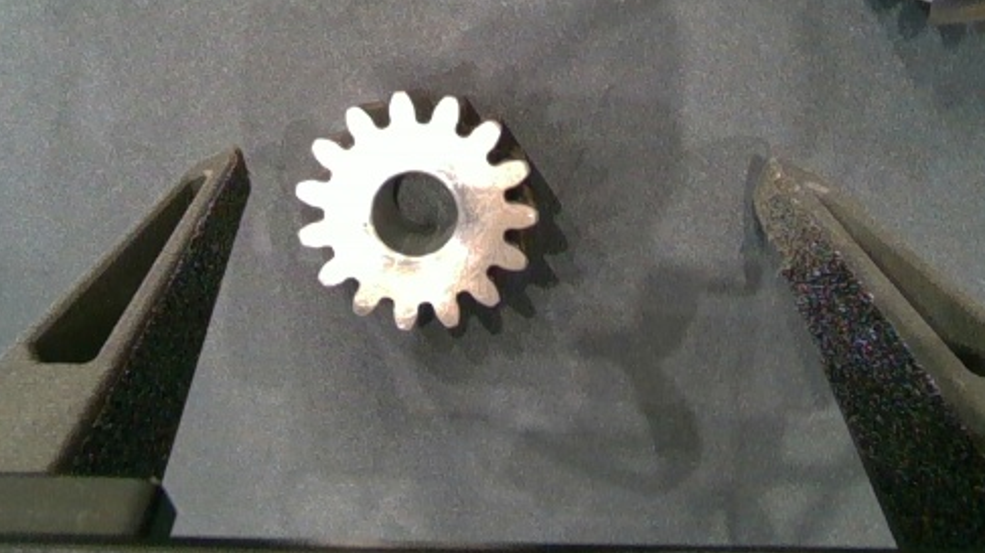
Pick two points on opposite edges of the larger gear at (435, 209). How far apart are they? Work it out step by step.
Physical span ~ 3.5 cm
Opposite edges: (326, 215), (528, 205)
Apparent span = sqrt((528 - 326)**2 + (215 - 205)**2) = 202 px
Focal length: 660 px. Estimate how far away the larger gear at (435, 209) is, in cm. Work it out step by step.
Depth = focal length * physical span / apparent span = 660 * 3.5 / 202 = 11.4 cm
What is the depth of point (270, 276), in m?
0.14
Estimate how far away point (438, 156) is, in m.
0.11
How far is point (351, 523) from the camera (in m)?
0.15
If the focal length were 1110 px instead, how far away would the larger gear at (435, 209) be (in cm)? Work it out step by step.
Depth = focal length * physical span / apparent span = 1110 * 3.5 / 202 = 19.2 cm
